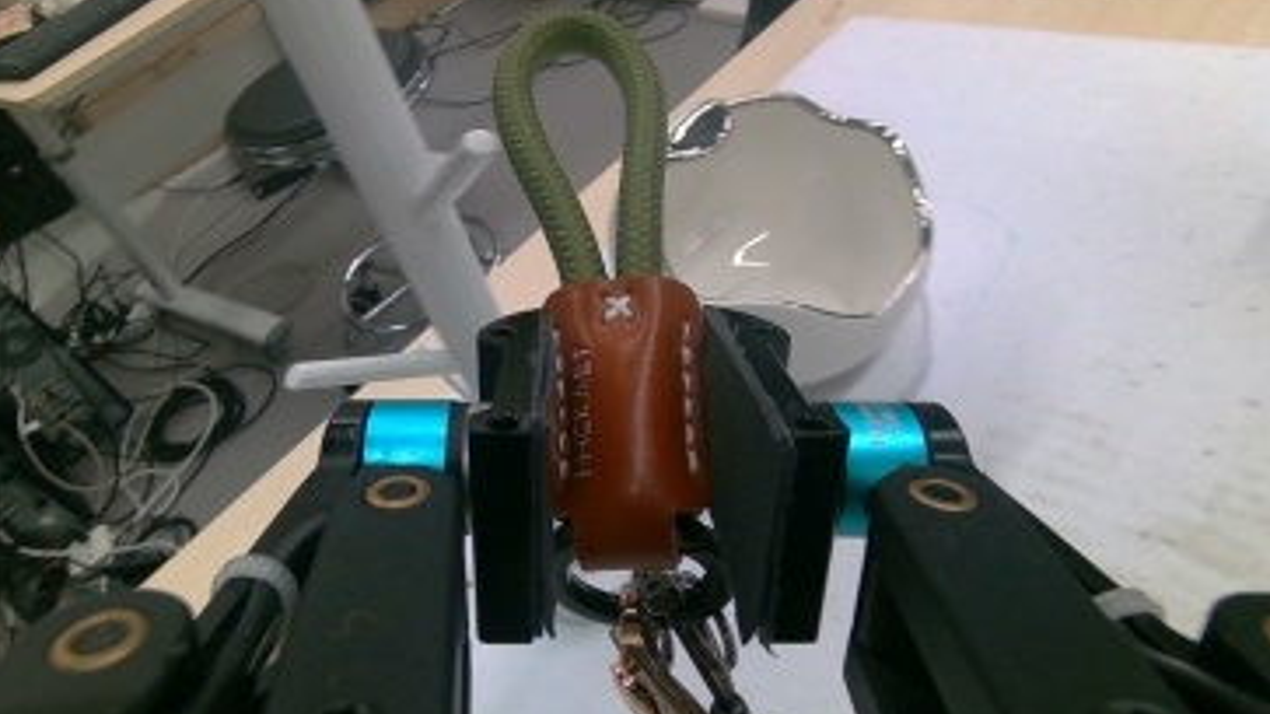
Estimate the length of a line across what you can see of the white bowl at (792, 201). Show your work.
Real span ~ 11.9 cm
Edge pixels: (683, 119), (906, 310)
Span in pixels = sqrt((906 - 683)**2 + (310 - 119)**2) = 294 px
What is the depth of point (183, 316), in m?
1.640
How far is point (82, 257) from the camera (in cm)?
200.0
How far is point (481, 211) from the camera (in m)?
1.645
